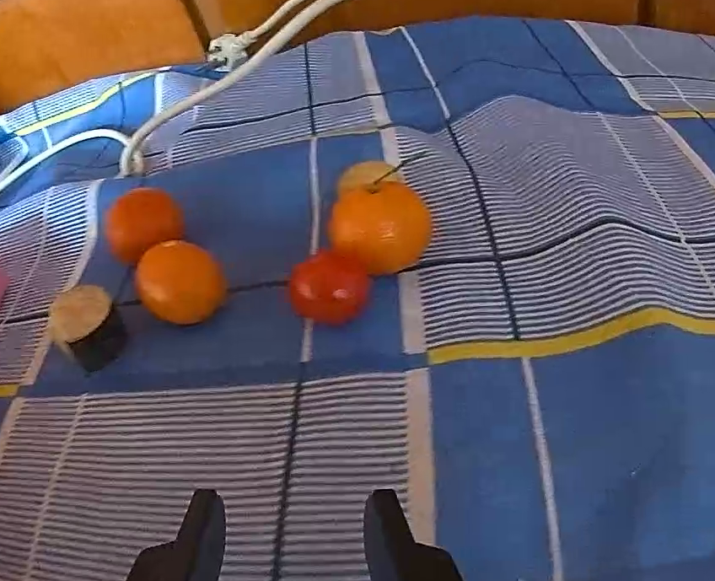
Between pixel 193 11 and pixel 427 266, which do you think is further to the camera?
pixel 193 11

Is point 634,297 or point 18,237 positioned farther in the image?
point 18,237

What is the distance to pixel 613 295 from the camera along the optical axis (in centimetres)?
17.8

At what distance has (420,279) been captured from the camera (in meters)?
0.21

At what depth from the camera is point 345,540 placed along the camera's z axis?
136mm

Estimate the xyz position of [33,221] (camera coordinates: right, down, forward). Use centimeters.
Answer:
(-20.7, -5.2, 28.8)

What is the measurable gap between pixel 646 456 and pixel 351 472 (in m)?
0.09

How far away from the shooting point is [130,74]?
396mm

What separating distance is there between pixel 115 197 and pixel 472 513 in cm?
25.0

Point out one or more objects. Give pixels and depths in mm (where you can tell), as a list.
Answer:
- tan-topped dark muffin (90, 325): 191 mm
- red tomato (328, 286): 188 mm
- small yellowish fruit (368, 174)

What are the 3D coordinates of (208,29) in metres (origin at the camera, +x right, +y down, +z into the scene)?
(-0.120, -0.232, 0.397)

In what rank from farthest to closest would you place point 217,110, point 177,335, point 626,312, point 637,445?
point 217,110, point 177,335, point 626,312, point 637,445

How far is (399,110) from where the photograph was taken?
0.30m

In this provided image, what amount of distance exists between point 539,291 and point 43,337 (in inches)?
8.96

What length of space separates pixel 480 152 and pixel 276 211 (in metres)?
0.11

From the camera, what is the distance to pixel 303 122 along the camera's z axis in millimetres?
310

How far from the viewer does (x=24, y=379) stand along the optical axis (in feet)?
0.67

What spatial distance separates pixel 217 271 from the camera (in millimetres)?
204
